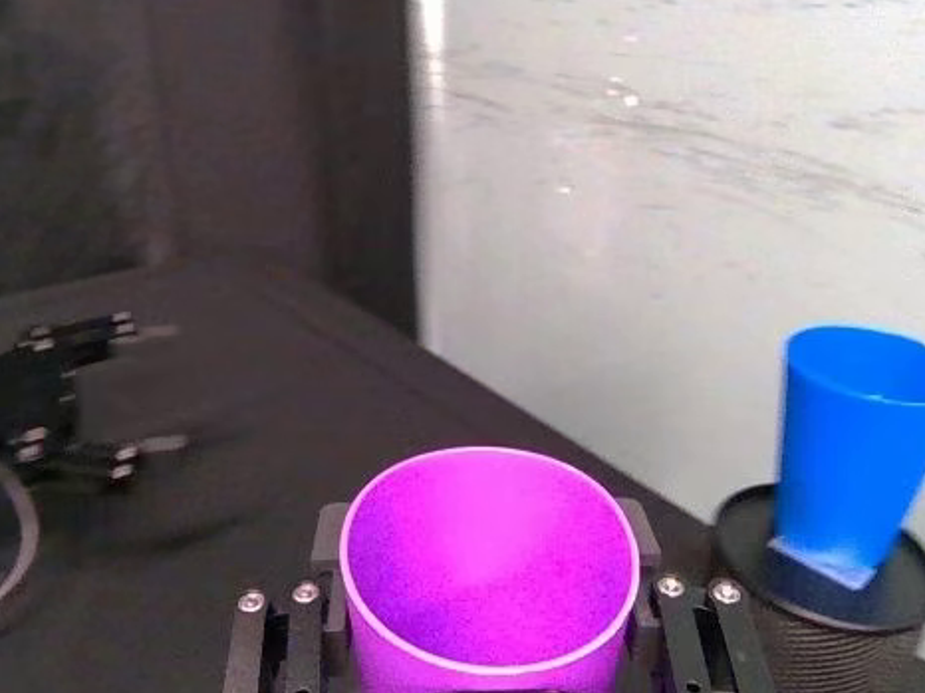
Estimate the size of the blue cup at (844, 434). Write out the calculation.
Real size ~ 9.9 cm
Opposite edges: (786, 550), (895, 333)
Apparent size = sqrt((895 - 786)**2 + (550 - 333)**2) = 243 px
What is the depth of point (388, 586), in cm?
15.9
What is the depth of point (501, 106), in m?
0.949
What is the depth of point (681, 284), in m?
0.780
